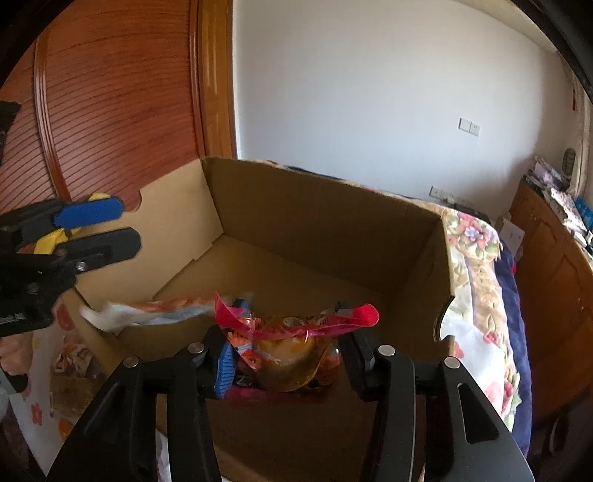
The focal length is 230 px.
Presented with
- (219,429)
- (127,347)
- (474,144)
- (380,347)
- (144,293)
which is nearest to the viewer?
(380,347)

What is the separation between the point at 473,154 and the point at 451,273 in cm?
174.8

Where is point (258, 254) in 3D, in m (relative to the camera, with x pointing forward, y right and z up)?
(0.308, -0.044, -0.012)

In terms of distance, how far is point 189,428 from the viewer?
0.04 meters

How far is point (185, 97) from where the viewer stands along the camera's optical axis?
0.77 m

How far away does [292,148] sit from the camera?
72.70 inches

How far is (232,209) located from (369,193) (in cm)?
18.2

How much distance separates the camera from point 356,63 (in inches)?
46.42

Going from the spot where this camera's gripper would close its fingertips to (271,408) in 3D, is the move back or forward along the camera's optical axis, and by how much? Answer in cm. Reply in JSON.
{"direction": "forward", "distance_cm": 2.6}

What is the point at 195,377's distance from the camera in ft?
0.20

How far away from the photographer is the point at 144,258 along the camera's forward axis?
0.766 ft

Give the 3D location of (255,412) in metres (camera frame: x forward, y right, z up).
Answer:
(0.152, -0.030, -0.140)

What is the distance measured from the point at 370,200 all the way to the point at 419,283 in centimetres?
9.0

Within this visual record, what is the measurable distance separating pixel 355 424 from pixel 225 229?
301 millimetres

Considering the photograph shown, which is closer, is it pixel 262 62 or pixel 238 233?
pixel 238 233

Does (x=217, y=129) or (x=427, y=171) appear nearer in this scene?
(x=427, y=171)

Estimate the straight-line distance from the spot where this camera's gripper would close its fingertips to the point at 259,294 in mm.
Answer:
135

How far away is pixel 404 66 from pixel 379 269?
1.62 metres

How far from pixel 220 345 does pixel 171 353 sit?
0.531 ft

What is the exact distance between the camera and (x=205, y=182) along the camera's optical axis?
0.967 ft

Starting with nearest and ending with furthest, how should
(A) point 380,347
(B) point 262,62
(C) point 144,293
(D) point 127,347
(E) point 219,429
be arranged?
(A) point 380,347 < (E) point 219,429 < (D) point 127,347 < (C) point 144,293 < (B) point 262,62

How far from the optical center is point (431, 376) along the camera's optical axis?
0.06m

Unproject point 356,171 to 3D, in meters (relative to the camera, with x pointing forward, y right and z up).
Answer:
(1.720, 0.532, 0.596)

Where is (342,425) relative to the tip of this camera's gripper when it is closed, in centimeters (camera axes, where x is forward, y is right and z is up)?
(1.2, 4.2, -11.2)

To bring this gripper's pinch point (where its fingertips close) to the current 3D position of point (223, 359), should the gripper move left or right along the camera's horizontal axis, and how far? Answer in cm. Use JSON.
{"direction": "left", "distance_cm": 2.6}

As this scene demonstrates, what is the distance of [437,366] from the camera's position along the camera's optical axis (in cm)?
6.3
